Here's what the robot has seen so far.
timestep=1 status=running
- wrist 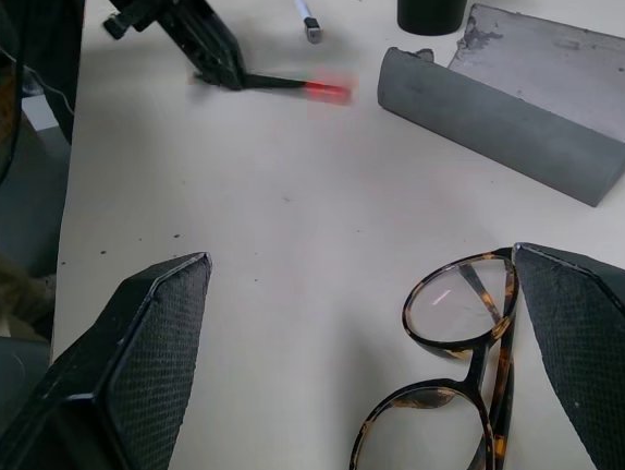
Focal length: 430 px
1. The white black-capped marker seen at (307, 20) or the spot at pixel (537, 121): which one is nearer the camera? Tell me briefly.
Looks like the spot at pixel (537, 121).
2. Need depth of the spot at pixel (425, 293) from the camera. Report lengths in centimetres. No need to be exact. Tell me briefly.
I'd say 19 cm.
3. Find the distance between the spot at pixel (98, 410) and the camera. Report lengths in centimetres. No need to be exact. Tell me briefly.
5 cm, roughly.
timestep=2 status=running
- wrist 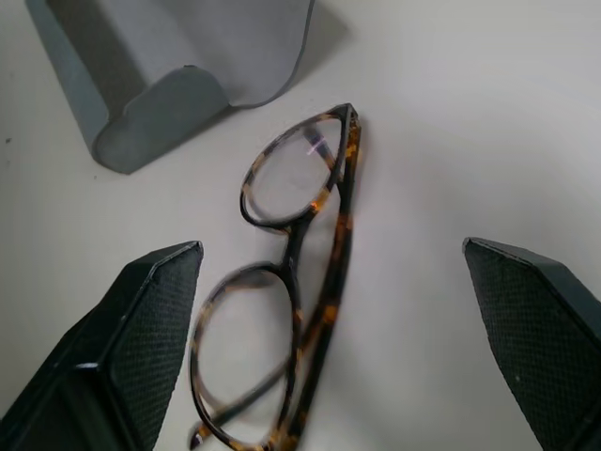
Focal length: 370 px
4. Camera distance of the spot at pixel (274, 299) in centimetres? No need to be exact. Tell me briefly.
The depth is 13 cm.
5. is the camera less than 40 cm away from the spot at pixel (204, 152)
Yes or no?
yes
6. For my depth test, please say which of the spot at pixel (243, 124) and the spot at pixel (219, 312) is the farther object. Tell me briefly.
Probably the spot at pixel (243, 124).
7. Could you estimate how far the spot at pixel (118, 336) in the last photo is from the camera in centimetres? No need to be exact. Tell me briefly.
6 cm or so.
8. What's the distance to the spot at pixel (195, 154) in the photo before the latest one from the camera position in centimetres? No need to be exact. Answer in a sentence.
The spot at pixel (195, 154) in the photo before the latest one sits about 27 cm away.
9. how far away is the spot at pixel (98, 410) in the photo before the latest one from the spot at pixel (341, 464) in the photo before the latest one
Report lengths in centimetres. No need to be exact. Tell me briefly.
Looks like 11 cm.
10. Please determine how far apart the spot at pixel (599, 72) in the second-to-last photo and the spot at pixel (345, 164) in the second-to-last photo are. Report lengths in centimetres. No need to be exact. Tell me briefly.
roughly 18 cm
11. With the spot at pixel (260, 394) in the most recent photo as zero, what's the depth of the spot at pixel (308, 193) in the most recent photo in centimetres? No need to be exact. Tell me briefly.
About 3 cm further away.
